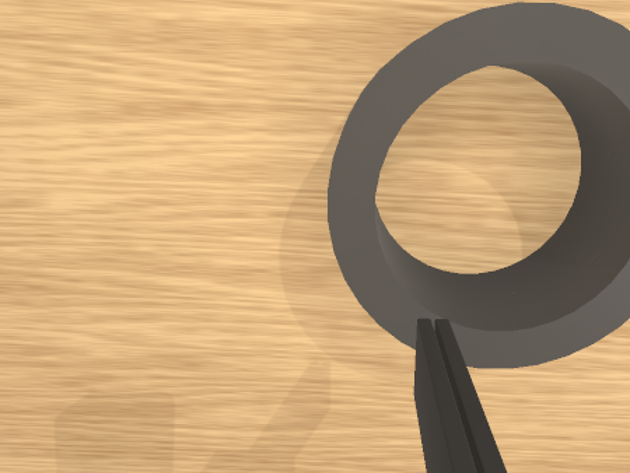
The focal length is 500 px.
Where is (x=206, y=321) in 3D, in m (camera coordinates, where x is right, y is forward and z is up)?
(-0.043, 0.208, -0.035)

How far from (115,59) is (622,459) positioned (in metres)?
0.262

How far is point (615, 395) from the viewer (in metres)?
0.201

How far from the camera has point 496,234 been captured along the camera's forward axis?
0.186 meters

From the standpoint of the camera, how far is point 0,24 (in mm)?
182

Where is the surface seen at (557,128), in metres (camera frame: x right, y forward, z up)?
(0.086, 0.173, 0.038)

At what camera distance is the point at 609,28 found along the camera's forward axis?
0.393ft

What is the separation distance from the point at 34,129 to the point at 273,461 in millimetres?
164

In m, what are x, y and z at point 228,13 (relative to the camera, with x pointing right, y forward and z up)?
(-0.028, 0.174, 0.073)

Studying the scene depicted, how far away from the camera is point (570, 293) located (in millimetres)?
150

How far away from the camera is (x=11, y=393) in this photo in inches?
8.93

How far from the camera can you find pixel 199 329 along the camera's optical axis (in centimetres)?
21.0

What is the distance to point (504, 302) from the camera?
0.163 m

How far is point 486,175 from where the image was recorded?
18.0cm
